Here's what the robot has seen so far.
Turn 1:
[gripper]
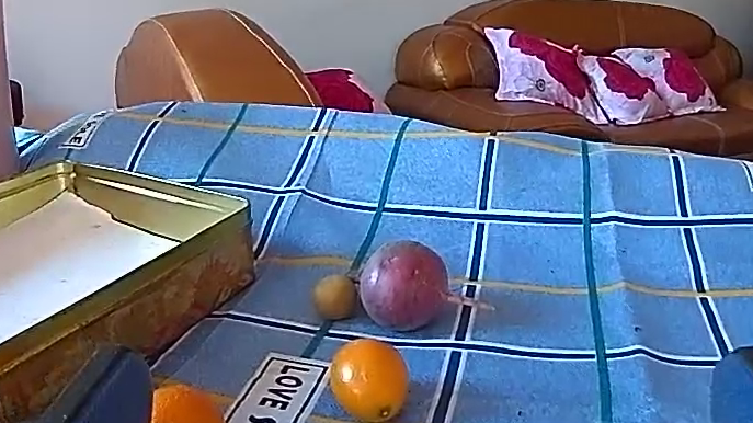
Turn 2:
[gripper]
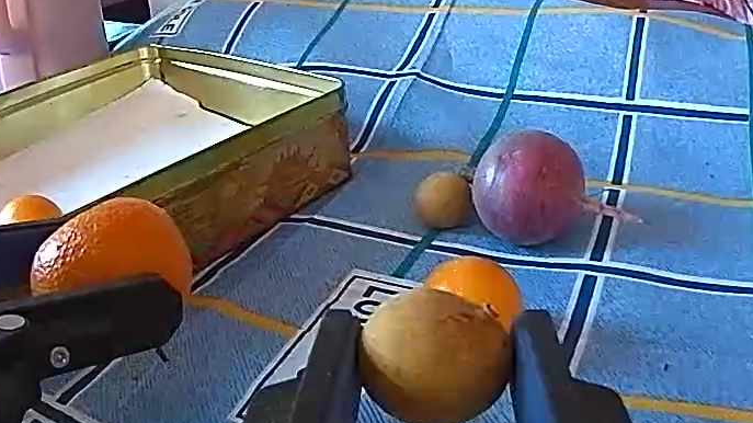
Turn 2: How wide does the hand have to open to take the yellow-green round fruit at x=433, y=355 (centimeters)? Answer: 2.6 cm, roughly.
